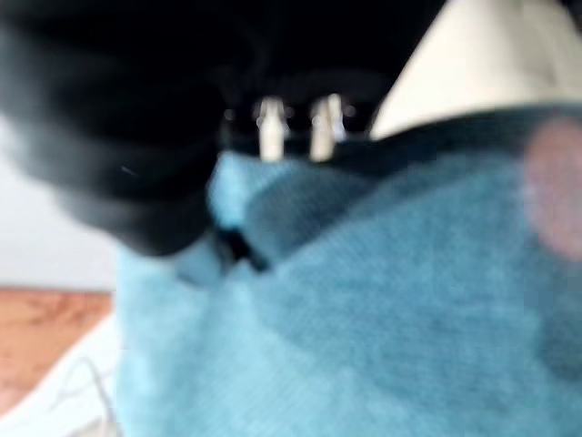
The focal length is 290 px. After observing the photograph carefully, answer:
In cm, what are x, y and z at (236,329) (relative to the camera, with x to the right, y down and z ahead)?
(-1.3, 3.0, 9.0)

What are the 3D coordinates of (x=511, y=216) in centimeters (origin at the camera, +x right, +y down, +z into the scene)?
(6.1, -0.4, 7.5)

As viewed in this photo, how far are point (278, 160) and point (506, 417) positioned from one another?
9.2 cm

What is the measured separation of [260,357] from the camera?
86 mm

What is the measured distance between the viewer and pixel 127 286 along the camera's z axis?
102 millimetres

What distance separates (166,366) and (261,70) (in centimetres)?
9.2

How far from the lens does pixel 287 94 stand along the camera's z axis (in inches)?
3.04

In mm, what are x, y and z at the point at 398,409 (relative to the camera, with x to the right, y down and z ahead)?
(32, 47, 77)

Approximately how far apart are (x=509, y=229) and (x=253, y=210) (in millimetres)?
69

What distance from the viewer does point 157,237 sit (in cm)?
7.2

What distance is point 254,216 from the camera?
0.285ft

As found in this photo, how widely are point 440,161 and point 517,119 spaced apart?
0.081 ft

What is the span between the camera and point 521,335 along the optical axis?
7.3 centimetres

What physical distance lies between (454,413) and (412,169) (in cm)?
6.5

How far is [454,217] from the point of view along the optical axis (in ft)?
0.252

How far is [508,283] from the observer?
7.4 cm

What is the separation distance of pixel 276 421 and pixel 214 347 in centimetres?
2.8

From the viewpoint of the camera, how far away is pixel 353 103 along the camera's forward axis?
88 millimetres
